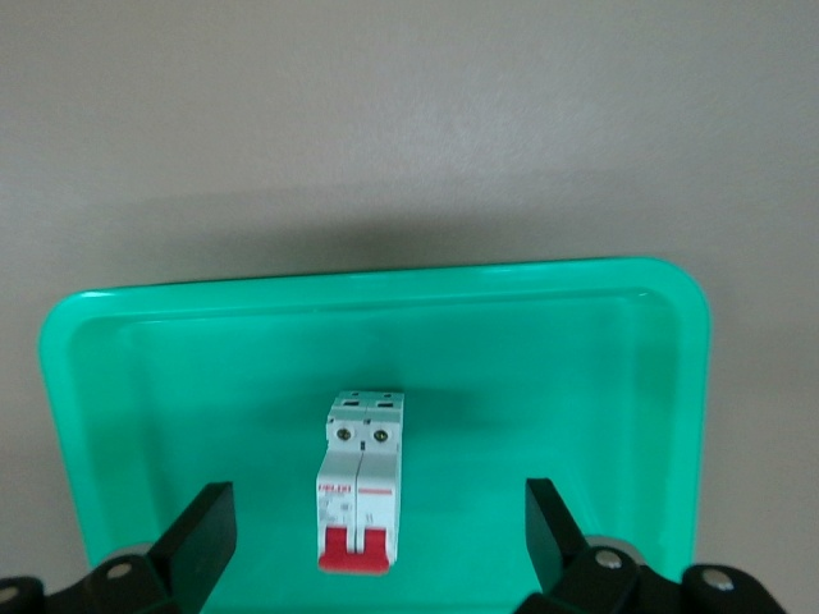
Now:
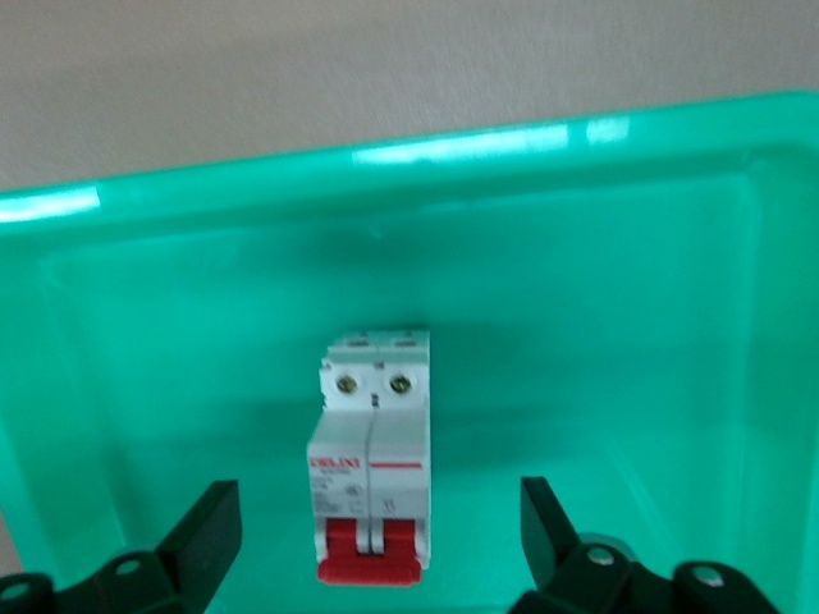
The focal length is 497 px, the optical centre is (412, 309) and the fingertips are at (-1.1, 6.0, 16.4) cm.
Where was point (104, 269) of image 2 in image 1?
[166, 336]
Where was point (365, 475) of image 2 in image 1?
[354, 497]
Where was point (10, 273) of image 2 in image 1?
[100, 337]
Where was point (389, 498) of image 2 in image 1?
[370, 514]
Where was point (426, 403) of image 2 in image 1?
[398, 448]
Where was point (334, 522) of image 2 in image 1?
[331, 529]
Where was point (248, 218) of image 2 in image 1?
[276, 311]
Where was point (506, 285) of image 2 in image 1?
[460, 364]
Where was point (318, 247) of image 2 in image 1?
[326, 332]
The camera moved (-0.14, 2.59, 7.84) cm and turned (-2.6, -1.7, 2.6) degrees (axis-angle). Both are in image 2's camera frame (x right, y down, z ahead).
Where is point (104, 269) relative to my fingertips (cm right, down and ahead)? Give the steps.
In image 1: (166, 336)
Lens distortion: small
Without the rotation = (166, 336) rotated by (2.6, 1.7, -2.6) degrees = (185, 324)
Parallax in x = 185 - 104 = 81 px
Pixels from centre = 185 - 412 = -227 px
Depth = (focal length × move right - pixels from centre × move ahead) / parallax = (497 × (-0.14) - (-227) × 7.84) / 81 = (-69.58 - (-1779.68)) / 81 = 1710.1 / 81 = 21.1 cm
Right of the camera = (x - centre x) × depth / focal length = (104 - 412) × 21.1 / 497 = -13.1 cm
Down from the camera = (y - centre y) × depth / focal length = (269 - 309) × 21.1 / 497 = -1.7 cm
Offset = (right, down, depth) - fingertips = (-13.1, -1.7, 21.1) - (-1.1, 6.0, 16.4) = (-12.0, -7.7, 4.7) cm
If I closed now, would that point be between the fingertips? no
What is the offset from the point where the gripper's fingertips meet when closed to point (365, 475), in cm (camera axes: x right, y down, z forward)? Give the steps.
In image 1: (354, 497)
Lens distortion: small
Without the rotation = (354, 497) rotated by (2.6, 1.7, -2.6) degrees = (378, 473)
Parallax in x = 378 - 365 = 13 px
Pixels from centre = 378 - 412 = -34 px
Depth = (focal length × move right - pixels from centre × move ahead) / parallax = (497 × (-0.14) - (-34) × 7.84) / 13 = (-69.58 - (-266.56)) / 13 = 196.98 / 13 = 15.2 cm
Right of the camera = (x - centre x) × depth / focal length = (365 - 412) × 15.2 / 497 = -1.4 cm
Down from the camera = (y - centre y) × depth / focal length = (475 - 309) × 15.2 / 497 = 5.1 cm
Offset = (right, down, depth) - fingertips = (-1.4, 5.1, 15.2) - (-1.1, 6.0, 16.4) = (-0.3, -0.9, -1.2) cm
If I closed now, would that point be between the fingertips? yes
